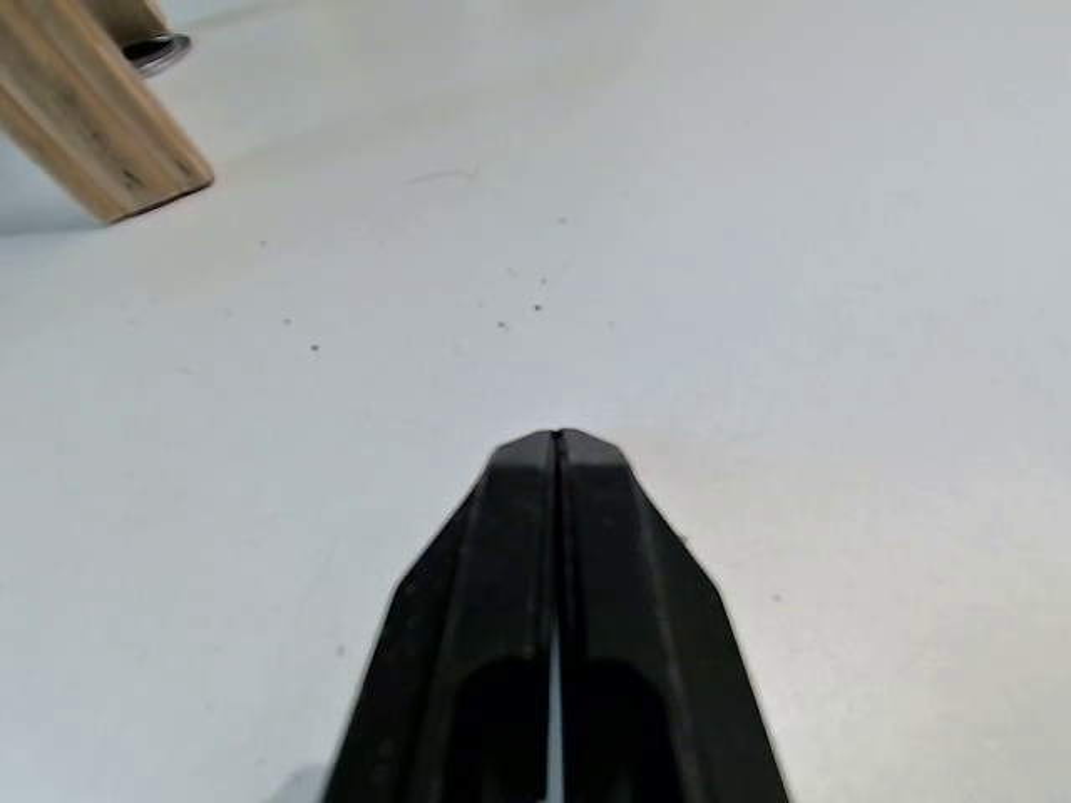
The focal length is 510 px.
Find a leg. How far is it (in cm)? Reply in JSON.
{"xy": [79, 109], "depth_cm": 16.5}
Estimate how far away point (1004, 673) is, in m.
0.078
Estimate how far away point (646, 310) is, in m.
0.130
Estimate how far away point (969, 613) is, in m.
0.084
